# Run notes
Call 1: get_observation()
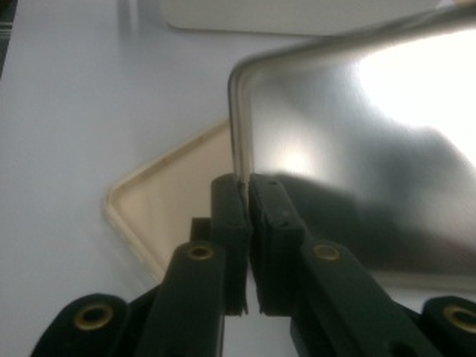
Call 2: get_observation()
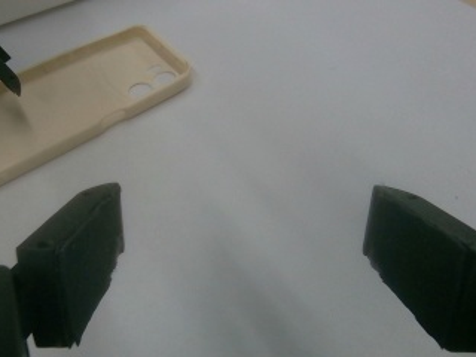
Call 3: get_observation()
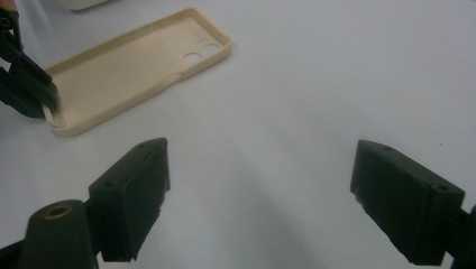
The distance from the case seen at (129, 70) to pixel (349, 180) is 20.9 centimetres.
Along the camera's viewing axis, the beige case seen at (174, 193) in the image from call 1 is 20.2 centimetres out.
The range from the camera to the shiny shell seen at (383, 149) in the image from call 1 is 10.0 centimetres.
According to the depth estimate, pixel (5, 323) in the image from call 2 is 4.8 centimetres from the camera.
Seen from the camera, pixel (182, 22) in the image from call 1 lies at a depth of 27.5 centimetres.
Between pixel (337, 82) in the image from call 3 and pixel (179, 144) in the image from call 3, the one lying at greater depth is pixel (337, 82) in the image from call 3.
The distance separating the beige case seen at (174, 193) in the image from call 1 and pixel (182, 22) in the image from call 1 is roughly 16.1 centimetres.
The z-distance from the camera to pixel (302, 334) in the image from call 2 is 15.5 centimetres.
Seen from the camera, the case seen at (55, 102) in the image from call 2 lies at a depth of 22.3 centimetres.
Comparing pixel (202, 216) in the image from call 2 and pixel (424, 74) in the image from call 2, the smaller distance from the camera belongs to pixel (202, 216) in the image from call 2.
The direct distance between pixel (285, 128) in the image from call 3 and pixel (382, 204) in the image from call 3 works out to 11.5 centimetres.
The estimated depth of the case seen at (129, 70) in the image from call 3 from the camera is 22.7 centimetres.
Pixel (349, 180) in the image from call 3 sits 16.9 centimetres from the camera.
